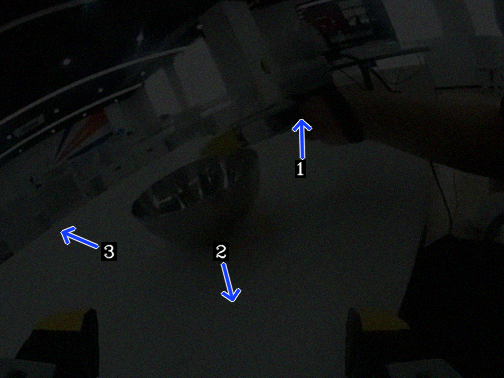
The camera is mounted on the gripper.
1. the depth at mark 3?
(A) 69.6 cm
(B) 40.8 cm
(A)
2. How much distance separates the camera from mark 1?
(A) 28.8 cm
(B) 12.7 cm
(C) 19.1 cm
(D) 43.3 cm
(A)
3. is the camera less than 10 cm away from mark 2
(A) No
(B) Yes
(A)
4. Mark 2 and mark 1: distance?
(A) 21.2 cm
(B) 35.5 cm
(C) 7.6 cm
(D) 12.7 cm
(A)
